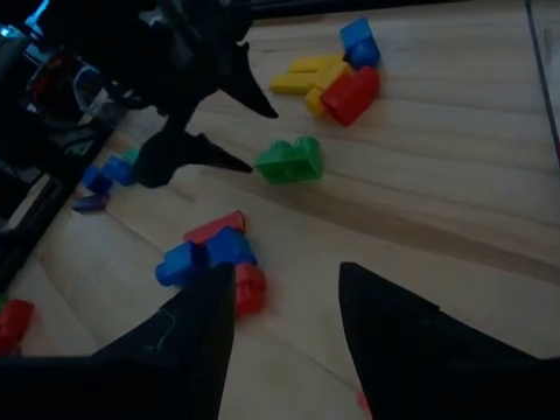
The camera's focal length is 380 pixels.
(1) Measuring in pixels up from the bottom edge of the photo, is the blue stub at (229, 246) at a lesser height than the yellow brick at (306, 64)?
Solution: yes
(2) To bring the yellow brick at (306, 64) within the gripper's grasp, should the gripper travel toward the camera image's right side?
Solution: yes
